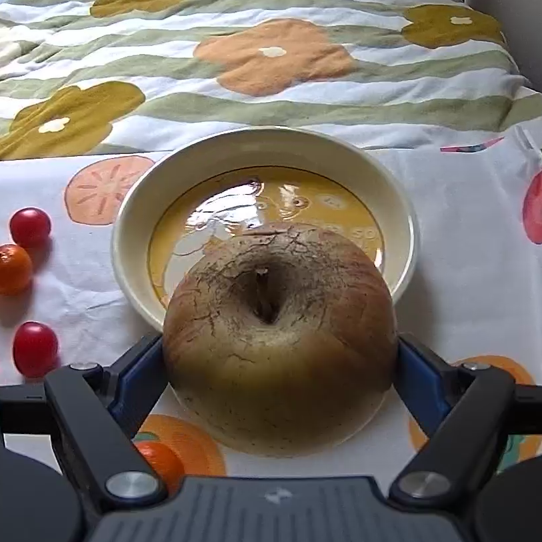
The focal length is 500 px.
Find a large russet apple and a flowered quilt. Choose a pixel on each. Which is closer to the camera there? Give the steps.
Large russet apple: pixel (278, 332), depth ≈ 11.3 cm
Flowered quilt: pixel (371, 55), depth ≈ 88.3 cm
Comparison: 11.3 < 88.3
Closer: large russet apple
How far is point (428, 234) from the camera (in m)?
0.355
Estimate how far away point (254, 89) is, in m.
0.807
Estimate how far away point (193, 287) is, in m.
0.127
